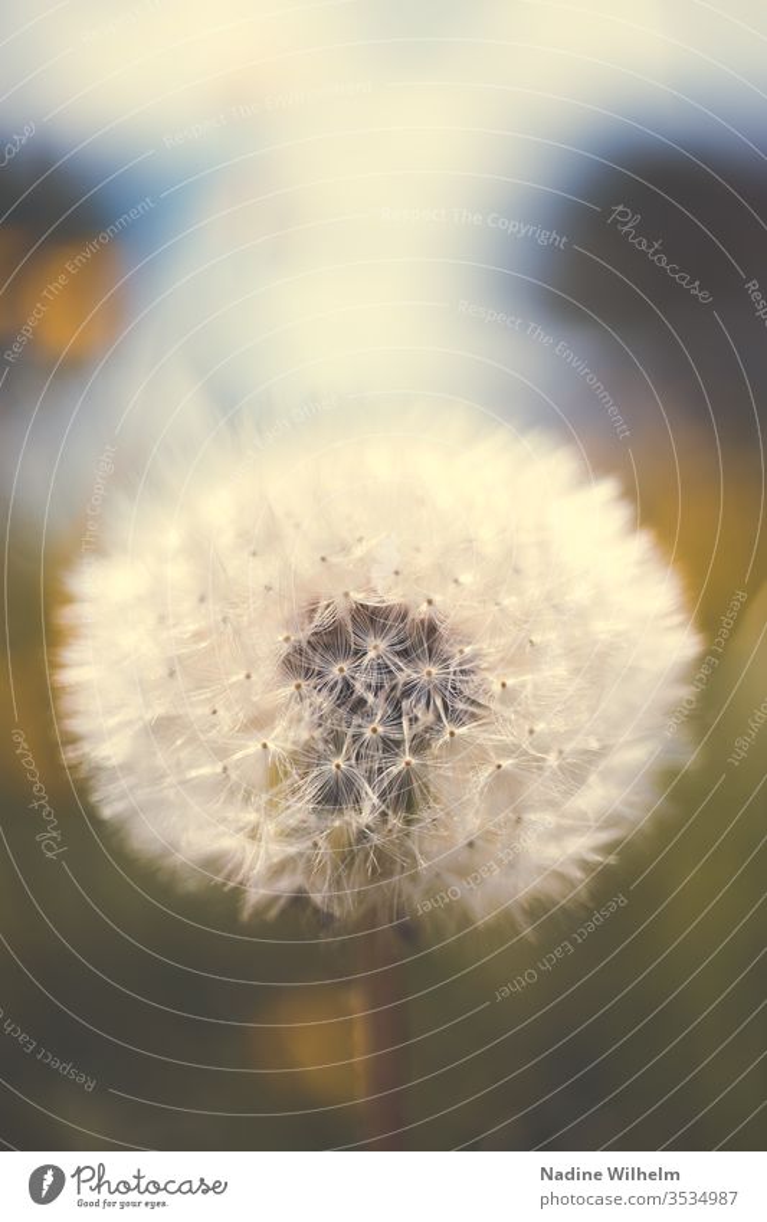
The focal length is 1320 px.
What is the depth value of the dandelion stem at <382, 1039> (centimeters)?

~9.6 cm

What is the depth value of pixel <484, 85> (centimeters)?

~9.7 cm

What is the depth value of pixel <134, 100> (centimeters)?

~9.7 cm

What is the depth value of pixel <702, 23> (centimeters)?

~9.7 cm

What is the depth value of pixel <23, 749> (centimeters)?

~9.6 cm

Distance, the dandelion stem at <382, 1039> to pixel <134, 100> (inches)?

~2.8 in

